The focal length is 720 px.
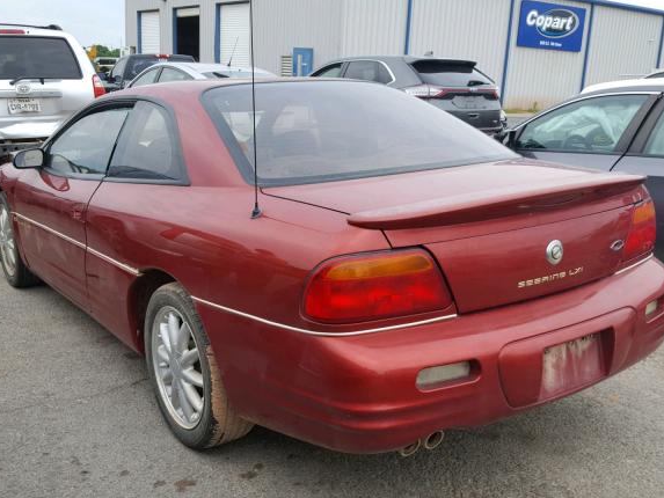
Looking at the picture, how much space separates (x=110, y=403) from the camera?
10.7ft

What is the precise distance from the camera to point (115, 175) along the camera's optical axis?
3.37 metres

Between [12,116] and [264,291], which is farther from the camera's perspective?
[12,116]

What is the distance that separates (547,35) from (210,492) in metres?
24.5

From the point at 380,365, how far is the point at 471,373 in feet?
1.01

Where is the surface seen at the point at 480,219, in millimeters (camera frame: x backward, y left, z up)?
(-2274, -469, 93)

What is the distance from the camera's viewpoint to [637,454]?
2876mm

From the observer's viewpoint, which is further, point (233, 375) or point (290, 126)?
point (290, 126)

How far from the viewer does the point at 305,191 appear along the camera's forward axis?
253 centimetres

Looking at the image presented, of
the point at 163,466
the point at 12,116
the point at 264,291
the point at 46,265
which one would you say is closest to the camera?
the point at 264,291

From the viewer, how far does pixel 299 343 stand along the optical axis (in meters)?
2.17

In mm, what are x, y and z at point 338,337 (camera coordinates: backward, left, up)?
(-2120, -20, -263)

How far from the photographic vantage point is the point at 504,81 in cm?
2395

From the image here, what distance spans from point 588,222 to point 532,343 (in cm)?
55

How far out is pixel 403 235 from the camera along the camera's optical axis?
85.5 inches

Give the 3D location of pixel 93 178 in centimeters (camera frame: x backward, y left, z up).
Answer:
(-354, 119, 35)

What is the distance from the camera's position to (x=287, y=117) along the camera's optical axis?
9.99 ft

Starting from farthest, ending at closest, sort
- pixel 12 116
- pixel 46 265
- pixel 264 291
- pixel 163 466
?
1. pixel 12 116
2. pixel 46 265
3. pixel 163 466
4. pixel 264 291

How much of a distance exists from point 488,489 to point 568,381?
0.52m

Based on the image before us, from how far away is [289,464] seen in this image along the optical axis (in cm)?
278

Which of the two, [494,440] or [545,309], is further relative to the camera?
[494,440]

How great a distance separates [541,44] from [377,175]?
23596 millimetres

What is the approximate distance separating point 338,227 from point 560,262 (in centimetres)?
80
